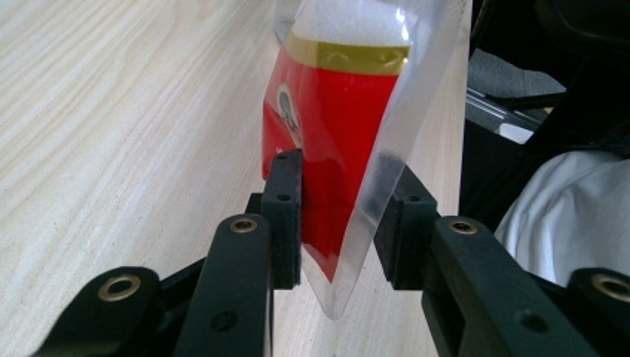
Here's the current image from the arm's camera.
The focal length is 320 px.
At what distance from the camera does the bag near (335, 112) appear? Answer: 8.2 cm.
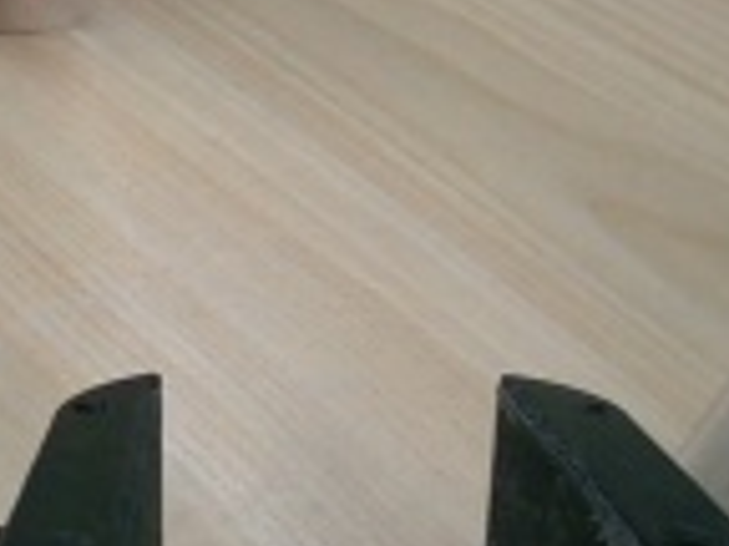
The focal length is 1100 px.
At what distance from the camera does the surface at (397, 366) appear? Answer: 19.4 cm.
